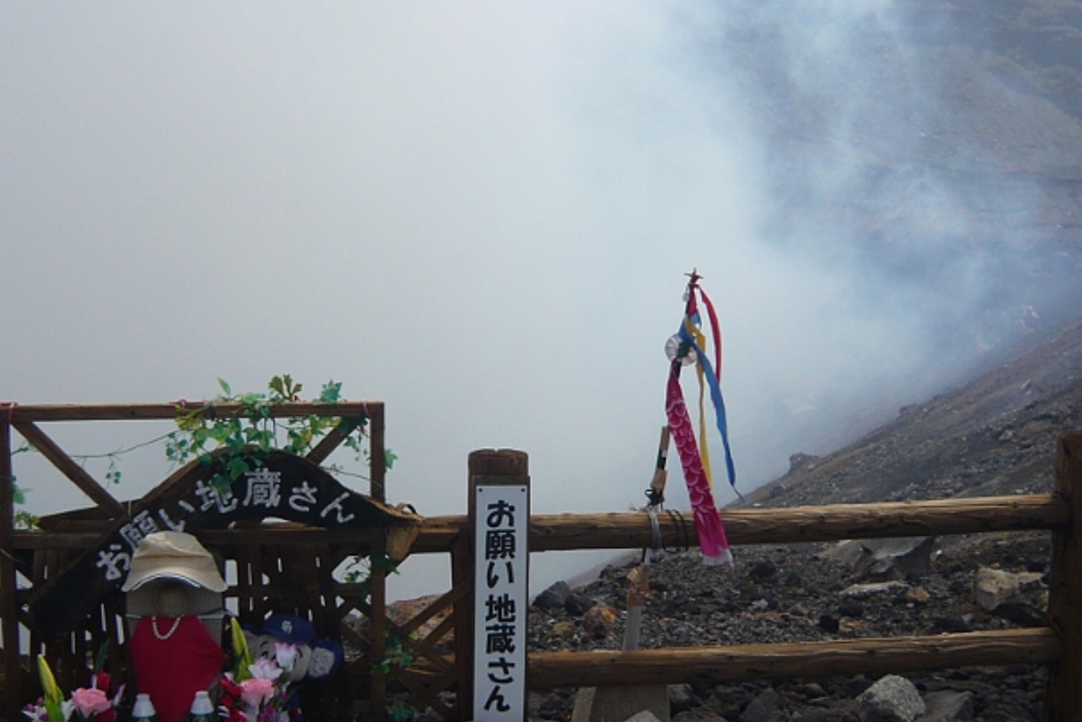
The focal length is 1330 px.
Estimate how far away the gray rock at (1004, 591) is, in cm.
670.7
